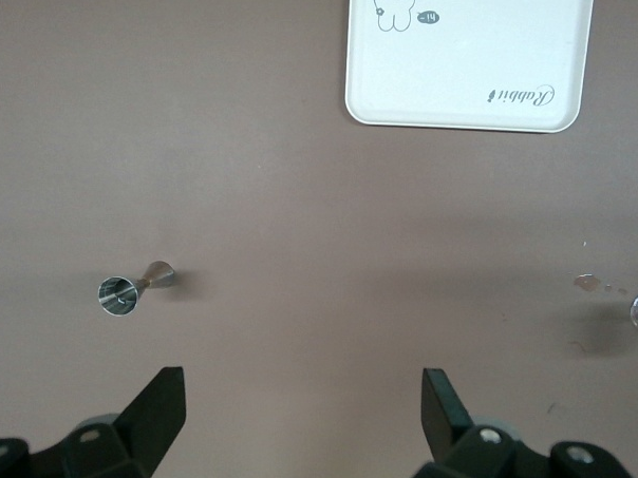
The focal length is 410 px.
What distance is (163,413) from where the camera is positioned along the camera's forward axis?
13.5cm

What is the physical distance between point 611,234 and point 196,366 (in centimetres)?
62.2

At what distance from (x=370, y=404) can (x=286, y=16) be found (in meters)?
0.557

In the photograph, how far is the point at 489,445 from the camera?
0.100 metres

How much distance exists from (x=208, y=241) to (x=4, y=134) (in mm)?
318

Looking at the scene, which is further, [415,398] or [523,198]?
[415,398]

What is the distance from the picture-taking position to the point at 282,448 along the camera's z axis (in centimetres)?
62.3

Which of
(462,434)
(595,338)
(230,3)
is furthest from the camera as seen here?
(595,338)

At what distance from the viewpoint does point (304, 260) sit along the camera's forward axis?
0.581 m

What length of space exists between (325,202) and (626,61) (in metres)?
0.435

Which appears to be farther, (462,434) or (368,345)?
(368,345)

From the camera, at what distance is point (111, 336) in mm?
611

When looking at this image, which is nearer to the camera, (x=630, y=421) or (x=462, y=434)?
(x=462, y=434)

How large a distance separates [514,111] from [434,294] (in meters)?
0.271

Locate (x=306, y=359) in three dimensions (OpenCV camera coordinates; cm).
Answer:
(-1.8, 17.7, 60.1)

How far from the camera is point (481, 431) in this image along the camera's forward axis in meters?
0.107

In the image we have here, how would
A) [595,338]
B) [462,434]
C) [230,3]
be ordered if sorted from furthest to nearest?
[595,338] → [230,3] → [462,434]

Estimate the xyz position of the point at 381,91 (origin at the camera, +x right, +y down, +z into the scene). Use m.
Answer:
(0.084, -0.196, 0.541)

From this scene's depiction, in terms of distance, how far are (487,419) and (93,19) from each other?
0.789 meters

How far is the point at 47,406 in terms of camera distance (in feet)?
2.072

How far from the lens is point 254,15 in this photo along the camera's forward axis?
0.538 m

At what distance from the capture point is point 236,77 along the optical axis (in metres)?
0.550

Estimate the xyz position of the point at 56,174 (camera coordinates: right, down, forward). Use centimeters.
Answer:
(-37.0, -9.1, 58.1)
